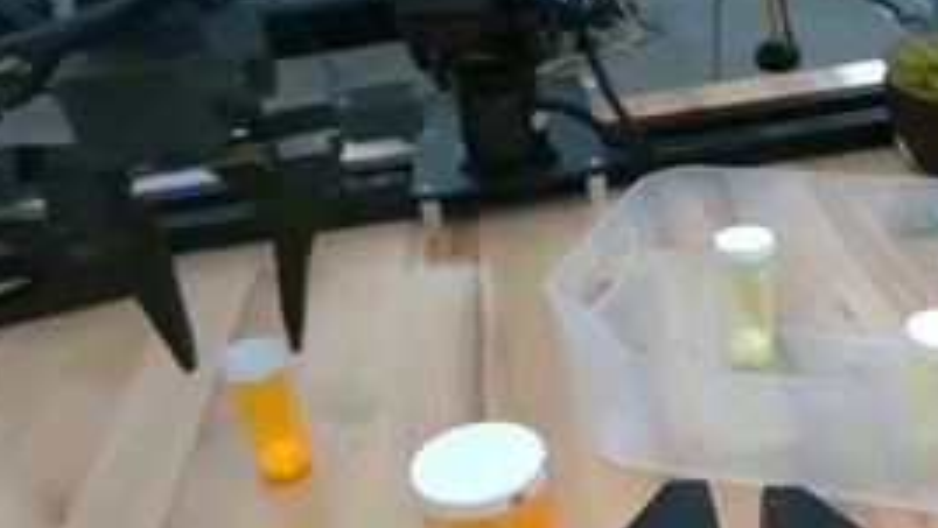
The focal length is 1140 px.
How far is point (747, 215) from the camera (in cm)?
57.4
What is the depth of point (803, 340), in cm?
54.1
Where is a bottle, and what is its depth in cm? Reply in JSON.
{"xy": [743, 243], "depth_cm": 50.0}
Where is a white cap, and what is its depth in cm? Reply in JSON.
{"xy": [481, 463], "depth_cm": 37.1}
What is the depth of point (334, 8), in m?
1.036
